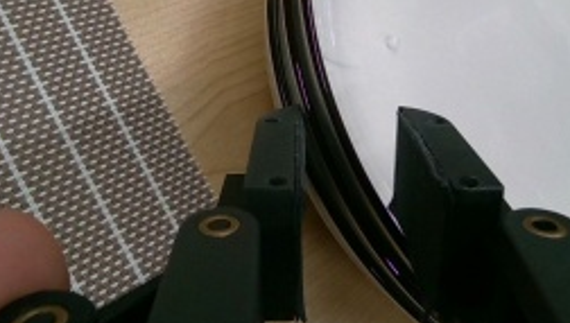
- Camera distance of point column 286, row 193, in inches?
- About 2.9 in.
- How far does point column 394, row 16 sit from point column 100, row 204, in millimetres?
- About 102 mm.
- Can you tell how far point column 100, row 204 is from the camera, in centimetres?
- About 11.6 cm.
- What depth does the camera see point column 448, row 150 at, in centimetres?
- About 8.2 cm.
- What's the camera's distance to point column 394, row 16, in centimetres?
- About 15.2 cm.
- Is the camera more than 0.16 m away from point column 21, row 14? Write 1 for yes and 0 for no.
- 0
